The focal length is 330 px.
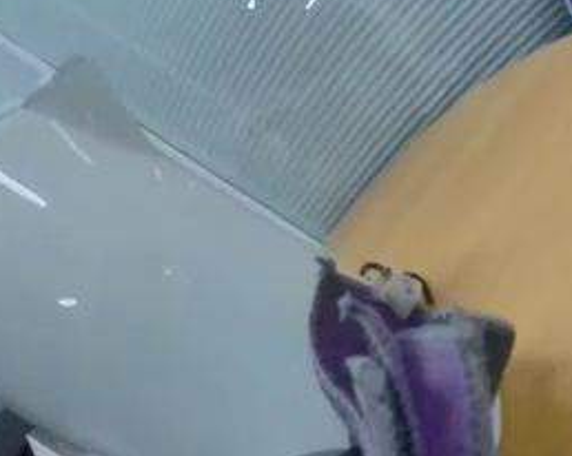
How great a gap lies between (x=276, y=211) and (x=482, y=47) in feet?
2.07

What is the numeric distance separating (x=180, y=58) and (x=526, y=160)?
0.79 m

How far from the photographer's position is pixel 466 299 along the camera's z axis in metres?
0.21

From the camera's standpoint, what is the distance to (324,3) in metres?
0.66

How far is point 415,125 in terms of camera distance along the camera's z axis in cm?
72.0

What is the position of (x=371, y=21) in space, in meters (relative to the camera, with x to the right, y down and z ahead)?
(0.147, -0.438, 0.651)

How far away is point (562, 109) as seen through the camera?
240 millimetres

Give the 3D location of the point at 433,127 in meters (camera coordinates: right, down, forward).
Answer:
(0.286, -0.217, 0.636)

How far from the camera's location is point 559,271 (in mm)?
145

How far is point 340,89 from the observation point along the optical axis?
73.6 cm

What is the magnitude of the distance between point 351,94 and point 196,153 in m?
0.41

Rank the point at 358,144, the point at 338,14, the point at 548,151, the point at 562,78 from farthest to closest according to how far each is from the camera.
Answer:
the point at 358,144 → the point at 338,14 → the point at 562,78 → the point at 548,151

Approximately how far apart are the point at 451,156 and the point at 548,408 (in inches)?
15.39

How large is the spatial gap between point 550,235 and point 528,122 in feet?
0.60

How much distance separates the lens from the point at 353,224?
721mm

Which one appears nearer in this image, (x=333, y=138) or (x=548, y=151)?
(x=548, y=151)

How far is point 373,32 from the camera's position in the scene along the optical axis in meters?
0.66

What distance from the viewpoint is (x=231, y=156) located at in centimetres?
88.1

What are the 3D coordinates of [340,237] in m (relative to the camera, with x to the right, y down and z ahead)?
(0.120, 0.021, 0.761)

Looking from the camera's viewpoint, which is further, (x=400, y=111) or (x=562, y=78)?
(x=400, y=111)

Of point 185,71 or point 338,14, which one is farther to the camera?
point 185,71

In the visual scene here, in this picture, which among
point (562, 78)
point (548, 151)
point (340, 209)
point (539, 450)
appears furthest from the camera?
point (340, 209)

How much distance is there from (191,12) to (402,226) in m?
0.69
